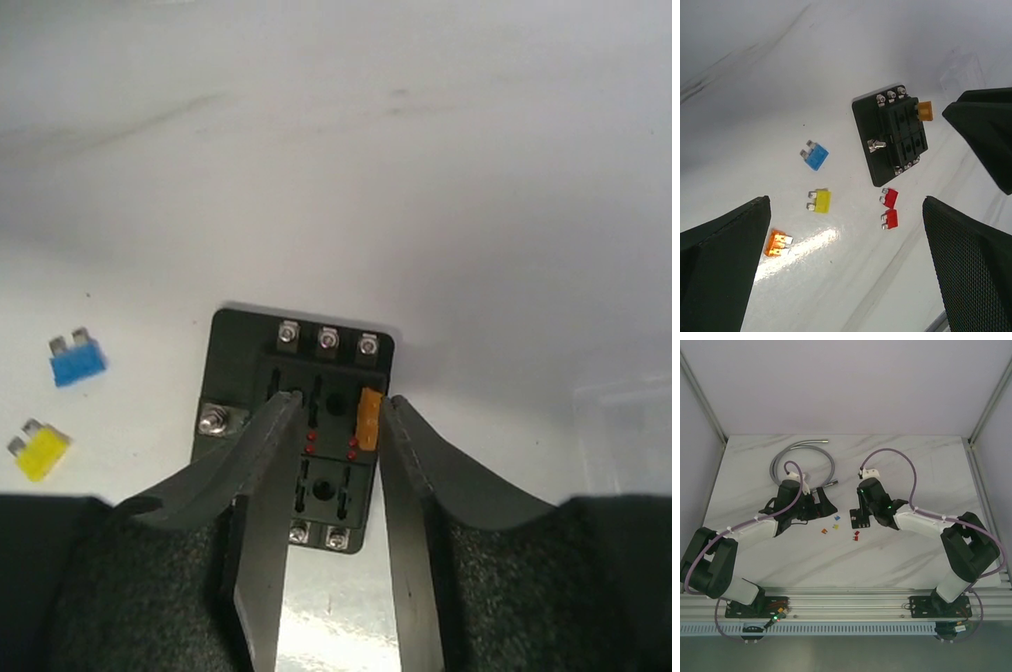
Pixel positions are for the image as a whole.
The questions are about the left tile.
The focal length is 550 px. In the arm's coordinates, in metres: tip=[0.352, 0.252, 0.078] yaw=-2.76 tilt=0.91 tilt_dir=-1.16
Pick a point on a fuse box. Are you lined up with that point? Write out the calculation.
Fuse box: at (318, 483)
Where the gripper would land if lowered straight down: (338, 394)
Gap right in the picture: about -0.007 m
Gap up in the picture: about -0.031 m
Picture right, in the arm's axes = (cos(yaw), sin(yaw)) = (cos(-2.76), sin(-2.76)) = (-0.928, -0.372)
Picture up, in the arm's axes = (-sin(yaw), cos(yaw)) = (0.372, -0.928)
Move = gap right * picture right + gap up * picture up = -0.007 * (-0.928, -0.372) + (-0.031) * (0.372, -0.928) = (-0.005, 0.031) m
Goal = tip + move = (0.352, 0.252) + (-0.005, 0.031) = (0.347, 0.283) m
Distance to move = sqrt((-0.005)^2 + 0.031^2) = 0.031 m
Lined up (within 0.02 m)? 0.031 >= 0.02, so no
